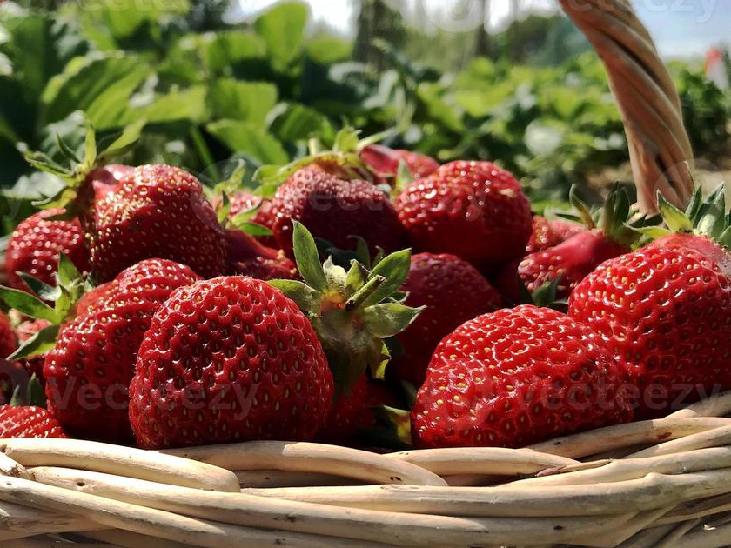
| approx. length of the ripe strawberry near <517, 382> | 41 mm |
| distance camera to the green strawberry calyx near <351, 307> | 285 mm |
